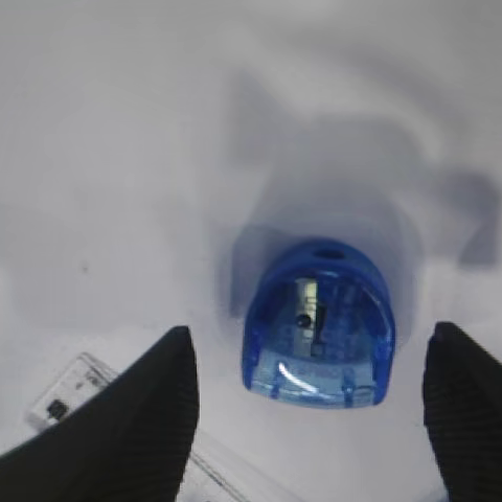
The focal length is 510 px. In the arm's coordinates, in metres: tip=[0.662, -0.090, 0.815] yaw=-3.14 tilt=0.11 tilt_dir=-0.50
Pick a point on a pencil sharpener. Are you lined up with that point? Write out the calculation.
Pencil sharpener: at (319, 323)
Spot straight below the gripper: (308, 335)
Gap right in the picture ≈ 0.003 m
Gap up in the picture ≈ 0.003 m
Picture right, in the arm's axes = (cos(yaw), sin(yaw)) = (cos(-3.14), sin(-3.14)) = (-1.000, -0.002)
Picture up, in the arm's axes = (-sin(yaw), cos(yaw)) = (0.002, -1.000)
Move = gap right × picture right + gap up × picture up = 0.003 × (-1.000, -0.002) + 0.003 × (0.002, -1.000) = (-0.003, -0.003) m
Goal = tip + move = (0.662, -0.090) + (-0.003, -0.003) = (0.659, -0.093) m
Length of the move = √((-0.003)² + (-0.003)²) = 0.004 m
Lined up (within 0.02 m)? 0.004 < 0.02, so yes
